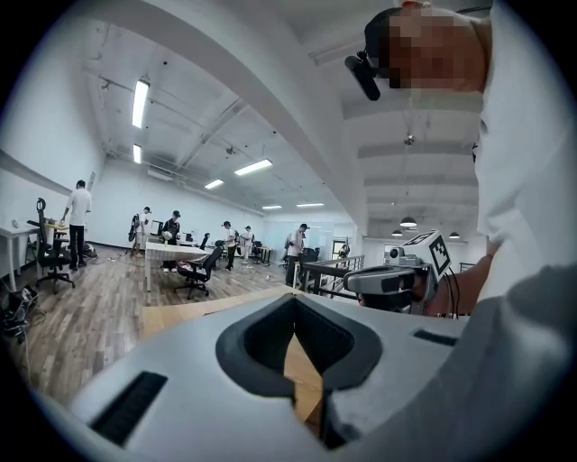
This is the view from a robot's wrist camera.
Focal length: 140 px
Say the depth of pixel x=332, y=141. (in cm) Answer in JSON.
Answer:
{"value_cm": 158.3}
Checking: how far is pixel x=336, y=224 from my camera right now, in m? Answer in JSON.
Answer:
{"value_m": 5.712}
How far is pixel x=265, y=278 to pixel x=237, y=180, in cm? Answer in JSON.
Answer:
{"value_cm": 406.1}
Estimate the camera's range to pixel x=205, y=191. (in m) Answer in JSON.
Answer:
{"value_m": 5.010}
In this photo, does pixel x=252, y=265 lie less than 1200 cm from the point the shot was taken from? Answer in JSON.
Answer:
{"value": true}
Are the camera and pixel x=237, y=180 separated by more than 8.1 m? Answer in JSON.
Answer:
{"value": false}
